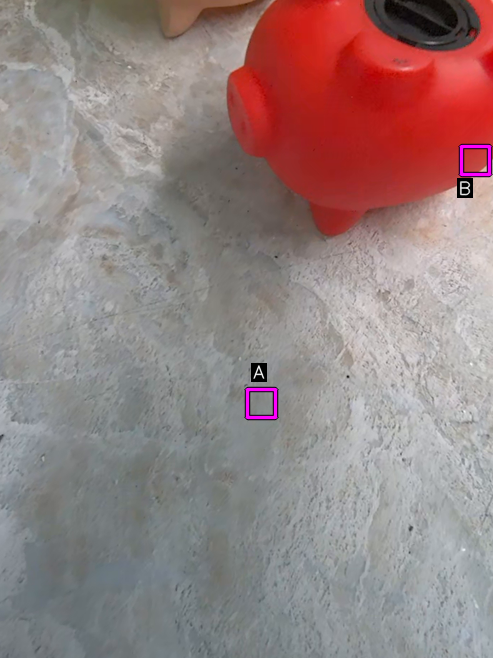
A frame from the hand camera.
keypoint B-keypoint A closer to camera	Keypoint B
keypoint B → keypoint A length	5.4 in
